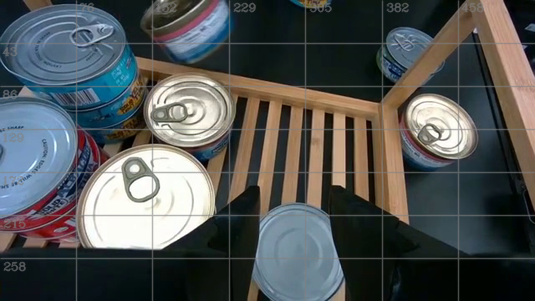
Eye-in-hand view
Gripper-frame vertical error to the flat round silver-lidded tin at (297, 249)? 3.8 inches down
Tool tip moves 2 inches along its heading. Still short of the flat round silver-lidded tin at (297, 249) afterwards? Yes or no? yes
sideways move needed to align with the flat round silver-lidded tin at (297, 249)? 0.5 inches right
